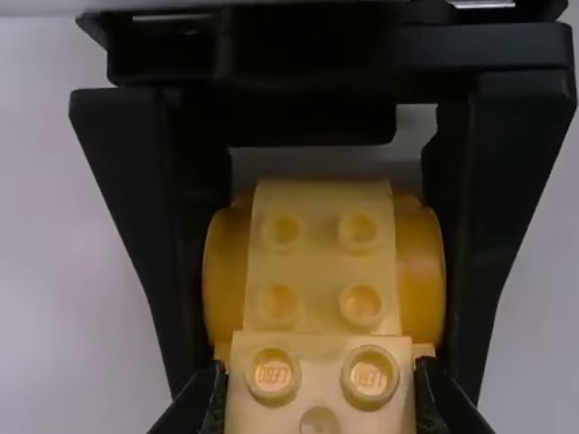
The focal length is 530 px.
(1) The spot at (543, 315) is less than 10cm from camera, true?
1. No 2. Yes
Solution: 1
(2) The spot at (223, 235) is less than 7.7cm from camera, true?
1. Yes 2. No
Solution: 2
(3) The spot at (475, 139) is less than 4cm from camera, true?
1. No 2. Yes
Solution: 1
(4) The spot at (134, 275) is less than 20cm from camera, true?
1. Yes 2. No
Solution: 1
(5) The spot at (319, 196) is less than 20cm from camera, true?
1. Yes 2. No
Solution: 1
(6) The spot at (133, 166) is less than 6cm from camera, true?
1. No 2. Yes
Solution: 1
